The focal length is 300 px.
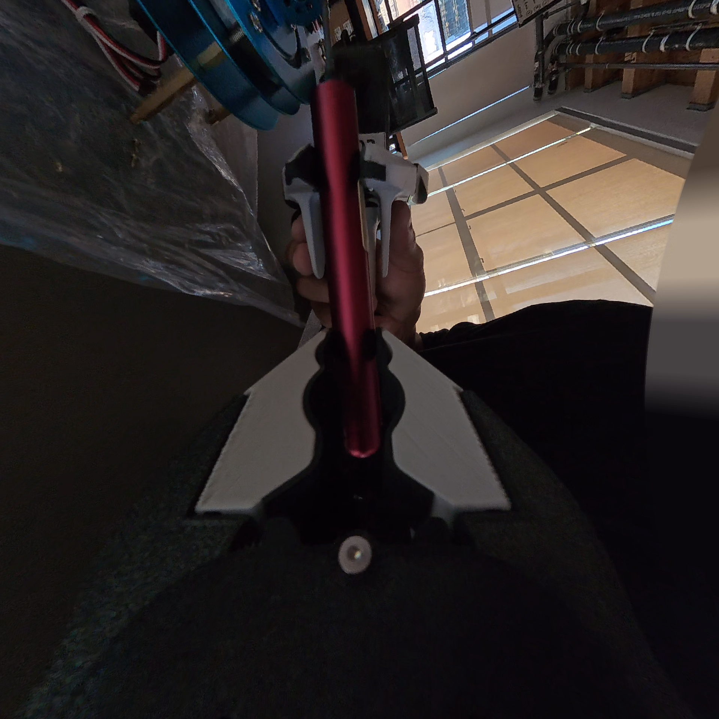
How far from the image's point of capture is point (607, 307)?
0.319 meters

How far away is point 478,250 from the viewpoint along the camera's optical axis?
275.9 cm

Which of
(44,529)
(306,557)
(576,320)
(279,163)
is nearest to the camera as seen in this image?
(306,557)

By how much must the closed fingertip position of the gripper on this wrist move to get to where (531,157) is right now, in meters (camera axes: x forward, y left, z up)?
(3.463, -2.067, 2.407)

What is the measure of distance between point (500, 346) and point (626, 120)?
4.480 metres

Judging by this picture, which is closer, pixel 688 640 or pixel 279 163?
pixel 688 640

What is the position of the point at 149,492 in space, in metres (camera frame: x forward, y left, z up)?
(0.065, 0.046, -0.029)

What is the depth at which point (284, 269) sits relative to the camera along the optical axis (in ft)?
0.808

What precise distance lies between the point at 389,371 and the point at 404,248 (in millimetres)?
133

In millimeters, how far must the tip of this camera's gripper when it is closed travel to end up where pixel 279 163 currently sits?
223

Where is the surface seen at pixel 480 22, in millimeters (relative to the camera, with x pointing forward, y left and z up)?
(4422, -1770, 4937)

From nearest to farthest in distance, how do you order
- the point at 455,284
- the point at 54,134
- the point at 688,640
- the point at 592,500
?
the point at 54,134, the point at 688,640, the point at 592,500, the point at 455,284

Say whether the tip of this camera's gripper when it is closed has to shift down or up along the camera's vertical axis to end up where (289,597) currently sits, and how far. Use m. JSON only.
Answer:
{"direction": "down", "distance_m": 0.051}

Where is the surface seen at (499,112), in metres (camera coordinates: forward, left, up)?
(4.798, -2.231, 3.922)

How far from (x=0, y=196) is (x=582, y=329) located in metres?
0.399

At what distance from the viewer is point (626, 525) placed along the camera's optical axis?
0.652 feet

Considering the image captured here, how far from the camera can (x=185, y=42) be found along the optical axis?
116 mm

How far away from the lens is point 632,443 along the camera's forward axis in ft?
0.741

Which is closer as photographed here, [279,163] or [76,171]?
[76,171]

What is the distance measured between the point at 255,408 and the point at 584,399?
28.2 cm

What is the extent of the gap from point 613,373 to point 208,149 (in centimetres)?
35.8

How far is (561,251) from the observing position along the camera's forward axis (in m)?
2.232

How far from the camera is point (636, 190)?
7.730 feet

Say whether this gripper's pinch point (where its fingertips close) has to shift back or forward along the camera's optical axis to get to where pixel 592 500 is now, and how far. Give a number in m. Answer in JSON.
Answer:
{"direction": "forward", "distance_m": 0.061}

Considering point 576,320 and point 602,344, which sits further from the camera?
point 576,320

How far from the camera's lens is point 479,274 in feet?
8.217

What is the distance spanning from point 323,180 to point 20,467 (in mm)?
142
